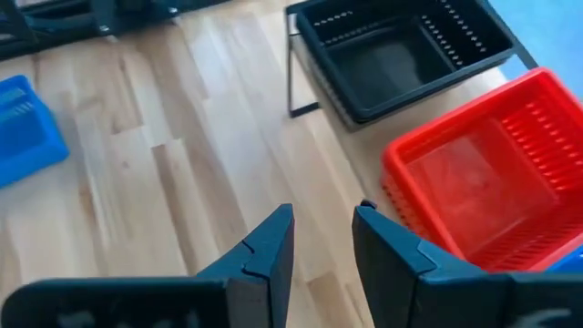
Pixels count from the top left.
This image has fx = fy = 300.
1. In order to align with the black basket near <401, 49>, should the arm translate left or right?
right
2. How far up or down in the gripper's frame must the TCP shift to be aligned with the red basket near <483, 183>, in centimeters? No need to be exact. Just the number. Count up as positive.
-5
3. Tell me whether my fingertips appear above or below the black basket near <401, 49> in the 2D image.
below
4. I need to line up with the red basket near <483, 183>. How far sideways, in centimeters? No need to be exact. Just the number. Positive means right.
16
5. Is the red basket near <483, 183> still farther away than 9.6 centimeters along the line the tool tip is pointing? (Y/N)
Y
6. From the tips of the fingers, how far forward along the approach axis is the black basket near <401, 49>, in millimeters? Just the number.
235
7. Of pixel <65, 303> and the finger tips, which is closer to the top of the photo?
the finger tips
